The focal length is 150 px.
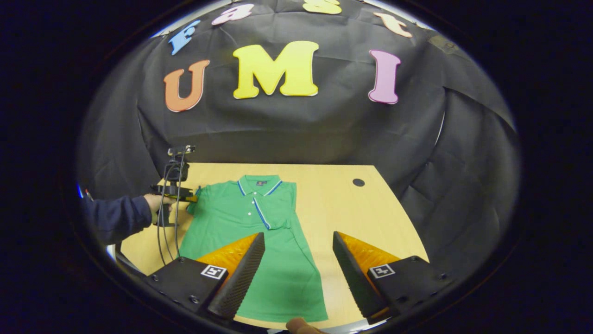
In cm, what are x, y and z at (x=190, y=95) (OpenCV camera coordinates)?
(-51.4, -41.0, 48.0)

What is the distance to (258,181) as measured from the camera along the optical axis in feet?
1.966

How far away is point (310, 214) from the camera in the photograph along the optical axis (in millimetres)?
452

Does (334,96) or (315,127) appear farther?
(315,127)

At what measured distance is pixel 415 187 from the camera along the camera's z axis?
72.7cm

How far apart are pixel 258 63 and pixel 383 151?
0.747 m

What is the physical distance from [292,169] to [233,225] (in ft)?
1.280

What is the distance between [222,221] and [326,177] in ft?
1.486

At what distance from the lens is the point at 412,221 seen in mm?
698

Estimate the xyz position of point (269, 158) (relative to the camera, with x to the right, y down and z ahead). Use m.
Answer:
(-0.133, -0.068, 0.707)

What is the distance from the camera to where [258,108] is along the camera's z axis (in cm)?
55.8

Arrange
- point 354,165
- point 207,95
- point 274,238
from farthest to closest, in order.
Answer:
1. point 354,165
2. point 207,95
3. point 274,238

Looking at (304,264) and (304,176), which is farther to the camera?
(304,176)

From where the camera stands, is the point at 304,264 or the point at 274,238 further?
the point at 274,238

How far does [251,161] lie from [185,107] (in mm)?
487

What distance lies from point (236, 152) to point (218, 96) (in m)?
0.322

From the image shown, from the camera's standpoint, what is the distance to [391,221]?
15.64 inches

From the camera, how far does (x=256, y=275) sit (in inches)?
10.40

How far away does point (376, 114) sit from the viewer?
0.551 metres

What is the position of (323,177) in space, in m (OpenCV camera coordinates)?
(0.110, 0.034, 0.630)

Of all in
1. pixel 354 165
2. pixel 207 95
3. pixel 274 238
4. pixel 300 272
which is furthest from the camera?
pixel 354 165

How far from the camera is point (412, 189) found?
2.471 feet

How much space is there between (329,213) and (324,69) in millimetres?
614
